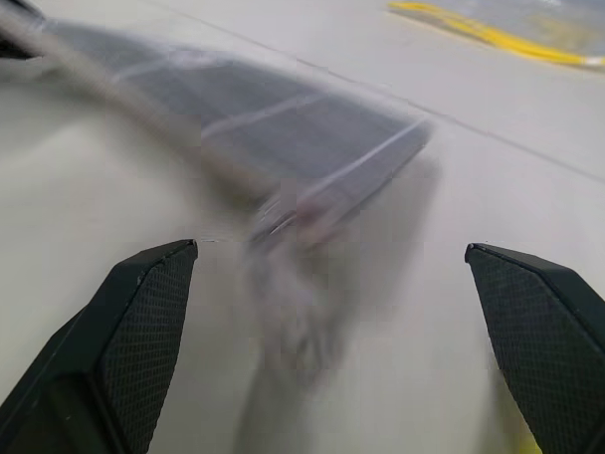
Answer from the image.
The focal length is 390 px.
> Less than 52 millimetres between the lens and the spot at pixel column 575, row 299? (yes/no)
No
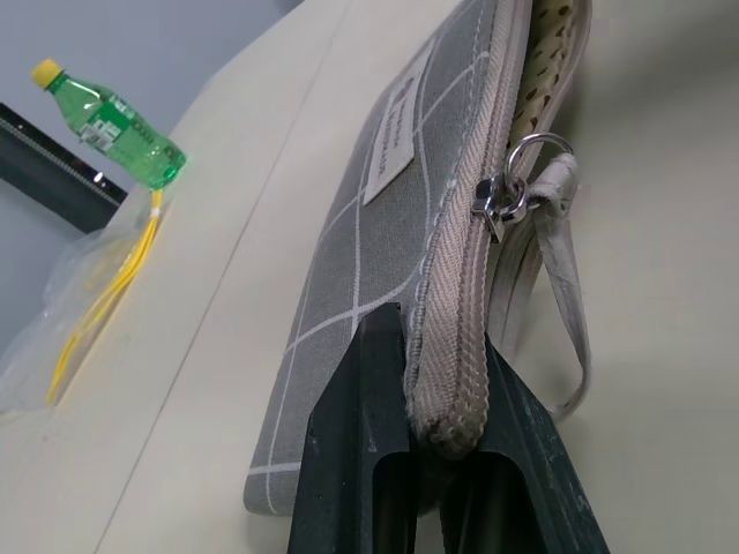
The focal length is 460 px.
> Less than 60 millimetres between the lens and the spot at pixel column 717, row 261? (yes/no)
No
